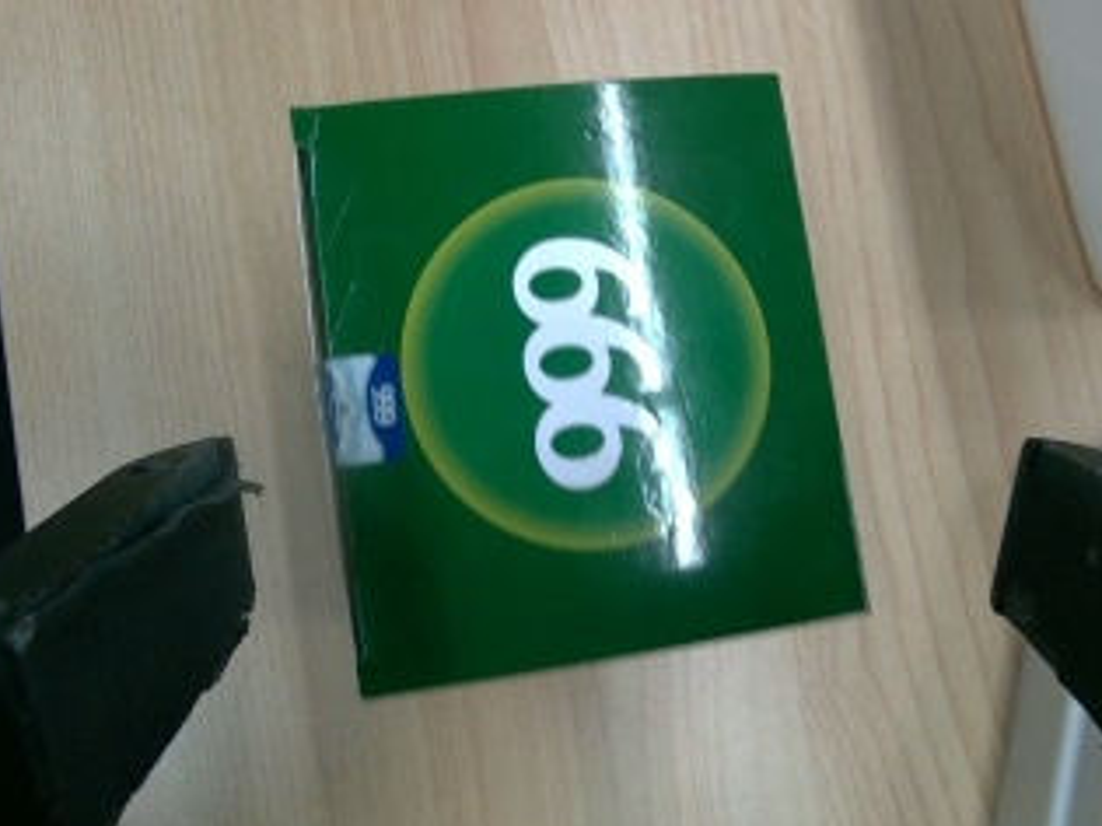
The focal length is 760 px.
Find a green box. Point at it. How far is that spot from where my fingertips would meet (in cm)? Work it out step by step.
Where the fingertips would meet: at (618, 463), depth: about 11.2 cm
Green box: at (578, 390), depth: about 10.9 cm
Forward = object depth - fingertip depth = 10.9 - 11.2 = -0.3 cm
Right of the fingertips: about -0.6 cm
Down from the fingertips: about -1.1 cm
Total distance = sqrt(forward^2 + right^2 + down^2) = sqrt((-0.3)^2 + (-0.6)^2 + (-1.1)^2) = 1.3 cm
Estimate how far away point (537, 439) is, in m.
0.108
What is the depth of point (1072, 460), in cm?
7.7
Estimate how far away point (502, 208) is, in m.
0.111
